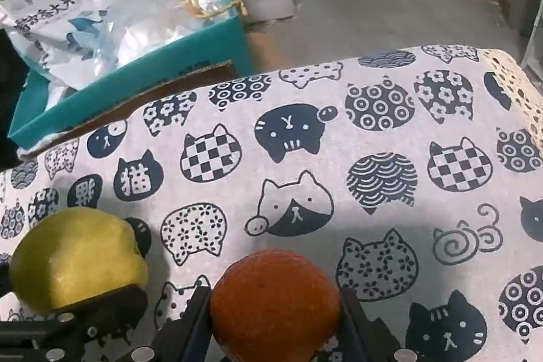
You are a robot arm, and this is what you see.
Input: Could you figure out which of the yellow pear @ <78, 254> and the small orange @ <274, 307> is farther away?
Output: yellow pear
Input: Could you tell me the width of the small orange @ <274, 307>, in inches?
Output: 1.6
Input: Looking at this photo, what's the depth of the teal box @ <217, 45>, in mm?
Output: 321
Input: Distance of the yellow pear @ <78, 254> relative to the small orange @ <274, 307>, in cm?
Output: 9.9
